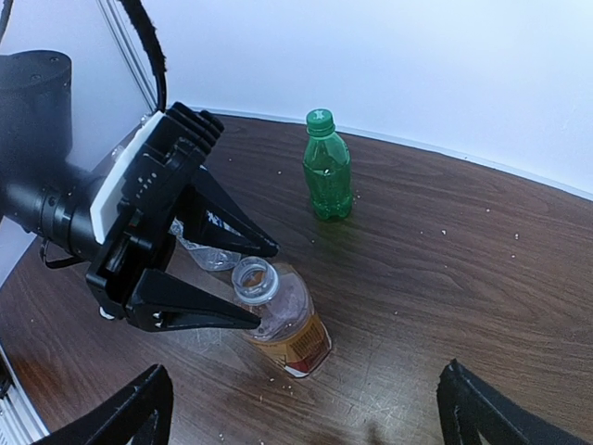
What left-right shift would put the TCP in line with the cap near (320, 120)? 18 mm right.
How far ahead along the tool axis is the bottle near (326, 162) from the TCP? 297 mm.
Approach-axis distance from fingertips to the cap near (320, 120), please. 284 mm.
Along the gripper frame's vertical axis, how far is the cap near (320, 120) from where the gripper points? 54 mm up.
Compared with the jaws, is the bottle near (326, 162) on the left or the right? Right.
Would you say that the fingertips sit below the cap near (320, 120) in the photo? Yes.
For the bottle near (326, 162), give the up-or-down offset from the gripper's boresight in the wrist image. 3 mm up.
